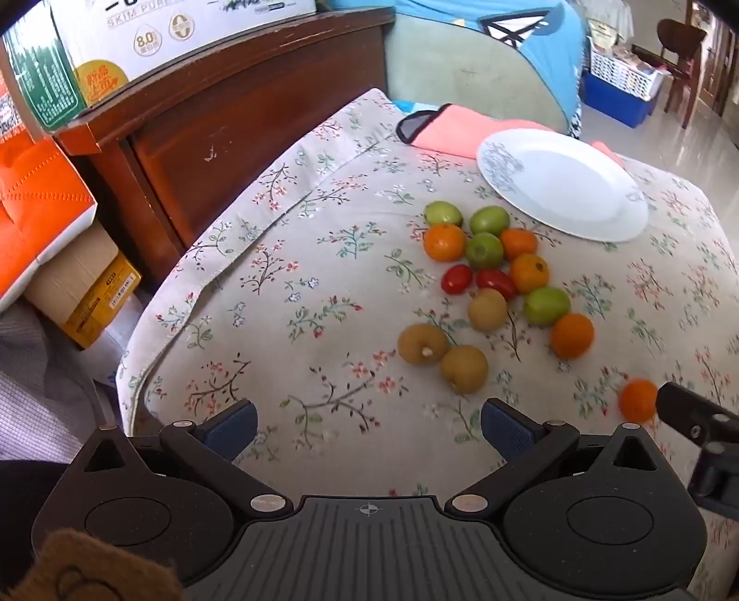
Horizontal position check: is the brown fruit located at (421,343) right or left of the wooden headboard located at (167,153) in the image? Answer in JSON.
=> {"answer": "right"}
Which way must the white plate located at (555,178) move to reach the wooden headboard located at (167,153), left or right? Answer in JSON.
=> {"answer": "left"}
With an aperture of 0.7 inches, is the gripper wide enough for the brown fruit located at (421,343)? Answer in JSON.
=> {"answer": false}
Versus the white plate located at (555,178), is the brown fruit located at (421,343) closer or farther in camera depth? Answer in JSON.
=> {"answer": "closer"}
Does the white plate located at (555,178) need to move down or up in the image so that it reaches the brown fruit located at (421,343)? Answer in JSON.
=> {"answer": "down"}
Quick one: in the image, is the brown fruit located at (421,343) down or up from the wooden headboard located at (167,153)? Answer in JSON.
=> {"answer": "down"}
